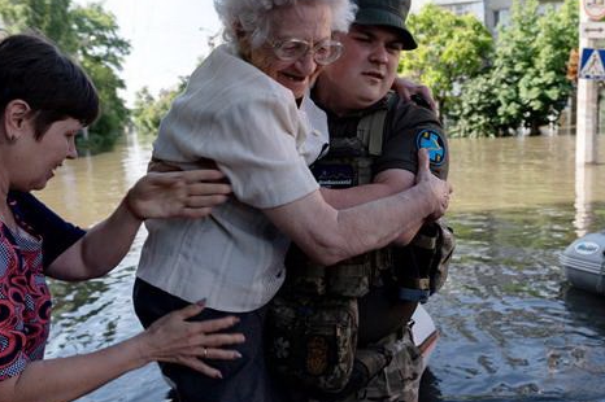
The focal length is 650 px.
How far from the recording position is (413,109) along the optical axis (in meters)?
2.18

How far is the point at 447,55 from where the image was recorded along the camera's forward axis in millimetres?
34694

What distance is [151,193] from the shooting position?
1830mm

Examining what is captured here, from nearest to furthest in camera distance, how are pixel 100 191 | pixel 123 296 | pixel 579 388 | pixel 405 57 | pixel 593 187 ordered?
1. pixel 579 388
2. pixel 123 296
3. pixel 593 187
4. pixel 100 191
5. pixel 405 57

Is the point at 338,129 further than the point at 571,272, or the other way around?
the point at 571,272

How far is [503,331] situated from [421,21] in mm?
32418

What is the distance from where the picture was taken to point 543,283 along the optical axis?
664 centimetres

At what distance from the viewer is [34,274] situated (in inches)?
68.8

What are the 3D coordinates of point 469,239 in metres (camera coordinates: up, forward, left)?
(-0.52, 8.70, -2.25)

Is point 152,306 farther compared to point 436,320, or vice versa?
point 436,320

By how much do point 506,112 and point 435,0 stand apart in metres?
15.0

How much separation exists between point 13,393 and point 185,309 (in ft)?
1.48

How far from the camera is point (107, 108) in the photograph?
52.3 metres

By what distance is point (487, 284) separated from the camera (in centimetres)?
664

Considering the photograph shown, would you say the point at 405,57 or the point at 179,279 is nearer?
the point at 179,279

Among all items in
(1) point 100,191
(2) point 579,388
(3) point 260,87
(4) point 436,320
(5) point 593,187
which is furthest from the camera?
(1) point 100,191

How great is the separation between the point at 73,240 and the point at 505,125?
33.3 metres

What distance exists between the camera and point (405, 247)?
213 cm

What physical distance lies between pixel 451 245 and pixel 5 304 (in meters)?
1.44

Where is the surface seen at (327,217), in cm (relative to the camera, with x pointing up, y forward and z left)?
(-4, 168, -7)

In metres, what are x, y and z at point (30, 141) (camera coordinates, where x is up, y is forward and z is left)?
(0.15, 1.66, 0.69)

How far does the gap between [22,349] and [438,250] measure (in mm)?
1304

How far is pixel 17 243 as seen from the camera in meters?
1.67
